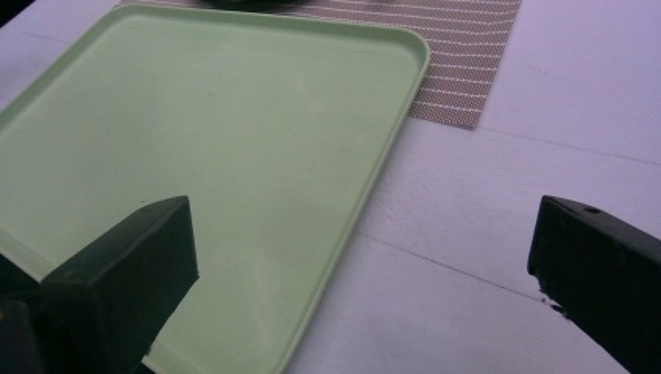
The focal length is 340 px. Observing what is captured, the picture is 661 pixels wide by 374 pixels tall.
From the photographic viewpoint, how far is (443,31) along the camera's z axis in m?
0.261

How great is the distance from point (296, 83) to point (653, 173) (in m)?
0.227

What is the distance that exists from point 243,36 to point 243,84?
66 mm

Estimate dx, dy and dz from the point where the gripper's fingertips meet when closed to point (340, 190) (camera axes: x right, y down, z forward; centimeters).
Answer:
(-0.2, -0.4, 9.7)

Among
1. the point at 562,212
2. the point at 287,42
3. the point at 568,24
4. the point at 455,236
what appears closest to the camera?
the point at 562,212

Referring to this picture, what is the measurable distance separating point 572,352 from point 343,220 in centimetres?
12.3

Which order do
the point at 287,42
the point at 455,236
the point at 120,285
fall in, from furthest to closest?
the point at 287,42 → the point at 455,236 → the point at 120,285

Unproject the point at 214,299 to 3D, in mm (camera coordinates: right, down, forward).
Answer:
(-66, 65, 192)

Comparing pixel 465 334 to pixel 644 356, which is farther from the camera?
pixel 465 334

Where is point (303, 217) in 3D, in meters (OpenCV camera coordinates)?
(-0.016, 0.019, 0.207)

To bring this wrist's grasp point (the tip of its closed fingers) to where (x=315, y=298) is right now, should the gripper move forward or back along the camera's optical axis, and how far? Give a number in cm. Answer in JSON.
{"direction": "forward", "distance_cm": 6.0}

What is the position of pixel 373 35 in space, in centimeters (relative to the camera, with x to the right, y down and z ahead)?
(3.4, -11.9, 26.4)

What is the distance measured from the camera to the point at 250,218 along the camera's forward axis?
0.214 metres

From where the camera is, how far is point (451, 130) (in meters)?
0.217

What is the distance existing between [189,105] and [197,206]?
0.103 meters

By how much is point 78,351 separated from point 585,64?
0.934ft

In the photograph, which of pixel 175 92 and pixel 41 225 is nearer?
pixel 41 225

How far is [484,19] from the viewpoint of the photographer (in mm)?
258

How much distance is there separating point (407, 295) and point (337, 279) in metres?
0.038

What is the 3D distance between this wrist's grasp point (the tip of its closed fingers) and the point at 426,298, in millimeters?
87

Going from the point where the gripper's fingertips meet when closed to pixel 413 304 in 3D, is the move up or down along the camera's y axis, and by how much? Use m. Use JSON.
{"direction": "down", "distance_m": 0.053}

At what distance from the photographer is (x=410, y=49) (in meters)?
0.250

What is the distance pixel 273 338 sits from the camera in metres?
0.174

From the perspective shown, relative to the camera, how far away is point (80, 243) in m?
0.236

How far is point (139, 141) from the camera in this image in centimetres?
27.7

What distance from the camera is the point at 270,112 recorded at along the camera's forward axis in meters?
0.257

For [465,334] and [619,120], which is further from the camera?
[619,120]
